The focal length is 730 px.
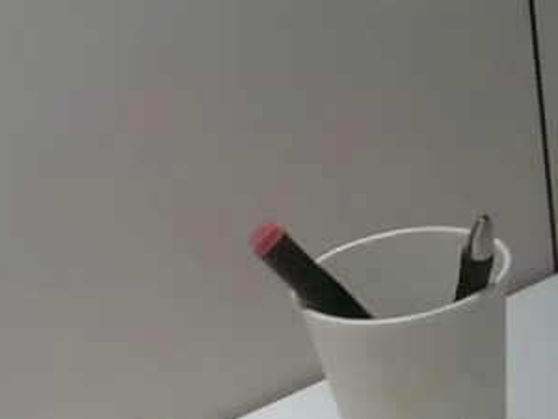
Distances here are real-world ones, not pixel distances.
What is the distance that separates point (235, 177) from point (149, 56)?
0.076 metres

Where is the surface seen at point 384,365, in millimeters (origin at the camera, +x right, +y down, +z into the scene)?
(37, 55, 254)

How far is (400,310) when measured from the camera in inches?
12.65

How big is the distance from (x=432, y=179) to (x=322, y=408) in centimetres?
15.6

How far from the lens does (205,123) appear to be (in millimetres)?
391

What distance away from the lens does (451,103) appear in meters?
0.451

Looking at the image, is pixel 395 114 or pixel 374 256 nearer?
pixel 374 256

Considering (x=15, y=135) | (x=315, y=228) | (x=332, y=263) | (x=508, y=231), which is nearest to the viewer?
(x=332, y=263)

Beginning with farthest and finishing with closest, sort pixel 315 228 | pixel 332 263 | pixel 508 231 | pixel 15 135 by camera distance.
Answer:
pixel 508 231 > pixel 315 228 > pixel 15 135 > pixel 332 263

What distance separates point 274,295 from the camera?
1.401ft

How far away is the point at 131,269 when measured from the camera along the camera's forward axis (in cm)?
38.9

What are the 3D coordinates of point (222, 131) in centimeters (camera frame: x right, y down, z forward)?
(-3.0, -4.0, 39.6)

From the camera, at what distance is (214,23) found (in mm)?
383

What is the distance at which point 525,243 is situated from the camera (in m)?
0.498

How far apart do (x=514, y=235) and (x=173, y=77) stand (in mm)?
254

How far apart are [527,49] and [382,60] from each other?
0.105m

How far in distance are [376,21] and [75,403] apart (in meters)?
0.268

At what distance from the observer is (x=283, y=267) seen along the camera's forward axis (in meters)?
0.269

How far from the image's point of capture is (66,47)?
357 mm

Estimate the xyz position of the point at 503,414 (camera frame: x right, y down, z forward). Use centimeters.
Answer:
(9.3, 8.5, 29.5)

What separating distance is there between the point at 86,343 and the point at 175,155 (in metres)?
0.110

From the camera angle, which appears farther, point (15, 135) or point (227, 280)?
point (227, 280)

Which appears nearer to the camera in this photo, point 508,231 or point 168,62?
point 168,62
